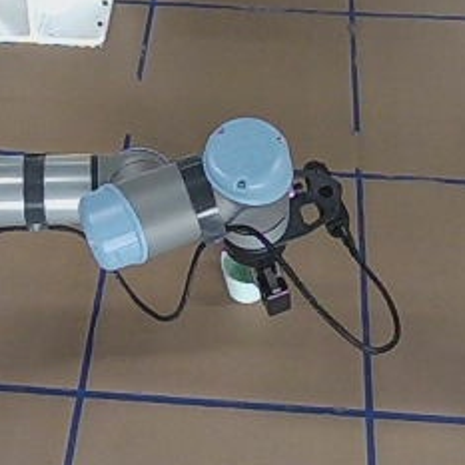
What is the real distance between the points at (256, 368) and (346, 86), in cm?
56.7
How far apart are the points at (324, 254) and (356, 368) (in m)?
0.189
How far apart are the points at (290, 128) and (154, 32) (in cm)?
34.5
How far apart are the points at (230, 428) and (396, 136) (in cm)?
58.6
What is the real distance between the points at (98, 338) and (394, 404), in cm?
42.7
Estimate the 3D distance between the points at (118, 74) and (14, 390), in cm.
60.8
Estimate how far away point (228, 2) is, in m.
1.482
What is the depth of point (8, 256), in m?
1.148
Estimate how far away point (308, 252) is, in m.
1.151
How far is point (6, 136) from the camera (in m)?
1.283
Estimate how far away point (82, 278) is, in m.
1.127
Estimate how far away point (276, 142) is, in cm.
63.9
